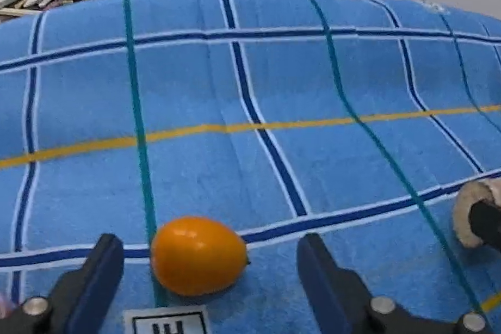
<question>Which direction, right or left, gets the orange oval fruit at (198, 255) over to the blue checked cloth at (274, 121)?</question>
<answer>right</answer>
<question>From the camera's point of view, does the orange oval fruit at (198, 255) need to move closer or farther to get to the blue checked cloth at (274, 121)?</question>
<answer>farther</answer>
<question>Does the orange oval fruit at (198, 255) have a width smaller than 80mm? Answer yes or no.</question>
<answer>yes</answer>
